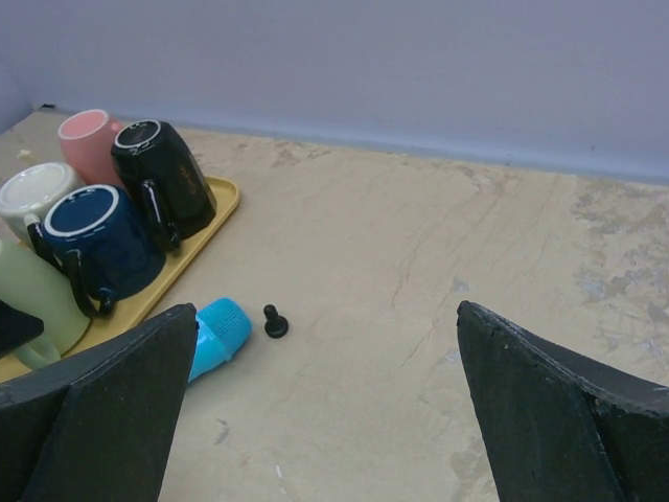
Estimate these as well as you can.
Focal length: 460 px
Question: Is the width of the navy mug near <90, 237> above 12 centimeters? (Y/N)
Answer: N

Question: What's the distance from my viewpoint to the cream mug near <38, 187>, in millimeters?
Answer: 455 millimeters

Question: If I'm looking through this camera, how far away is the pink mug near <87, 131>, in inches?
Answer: 18.9 inches

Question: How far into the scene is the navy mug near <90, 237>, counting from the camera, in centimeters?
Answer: 39.5 centimeters

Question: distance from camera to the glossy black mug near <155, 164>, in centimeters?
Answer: 43.6 centimeters

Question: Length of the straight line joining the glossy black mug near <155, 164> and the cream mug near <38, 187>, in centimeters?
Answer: 13.0 centimeters

